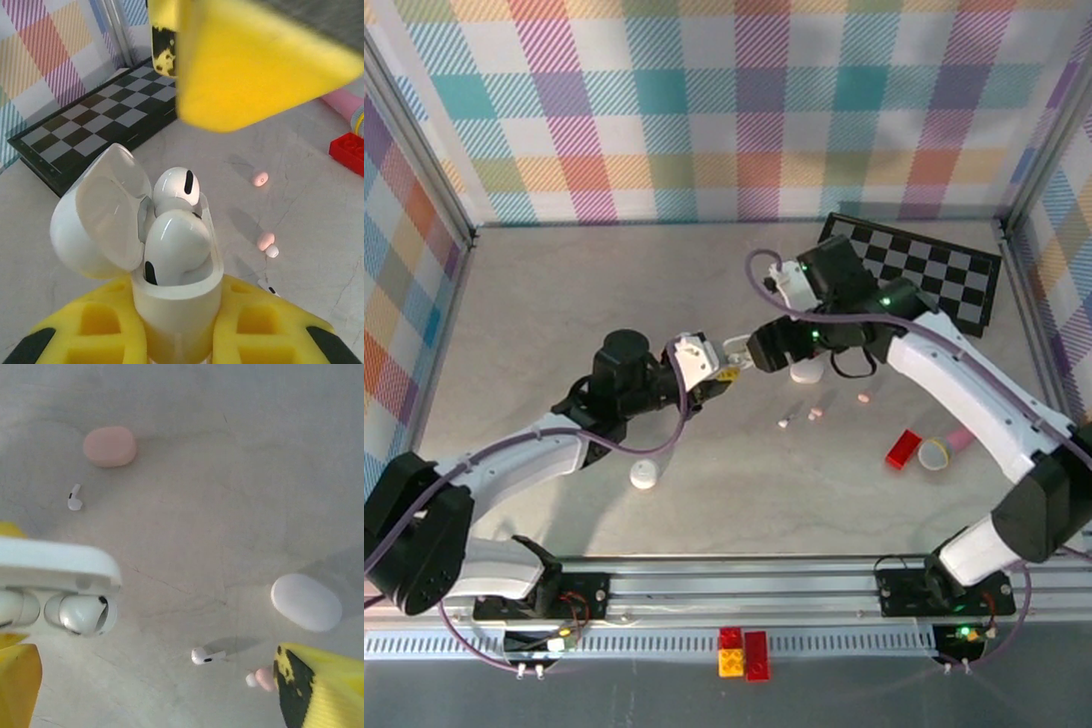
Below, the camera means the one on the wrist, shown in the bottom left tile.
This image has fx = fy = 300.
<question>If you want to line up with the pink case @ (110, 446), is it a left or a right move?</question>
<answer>Left.</answer>
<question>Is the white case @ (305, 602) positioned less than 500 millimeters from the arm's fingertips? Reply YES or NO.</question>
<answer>YES.</answer>
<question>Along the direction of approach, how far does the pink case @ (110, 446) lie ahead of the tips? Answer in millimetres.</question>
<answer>274 millimeters.</answer>
